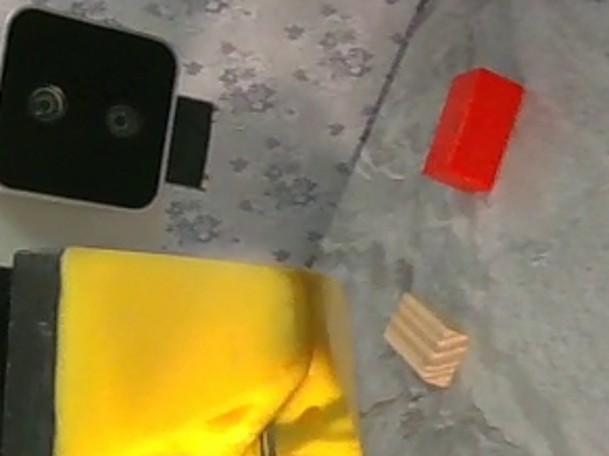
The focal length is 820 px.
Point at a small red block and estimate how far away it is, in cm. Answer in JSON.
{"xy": [480, 107], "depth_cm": 43.5}
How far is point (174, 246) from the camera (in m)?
0.680
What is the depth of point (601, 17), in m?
0.396
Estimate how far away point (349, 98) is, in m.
0.676
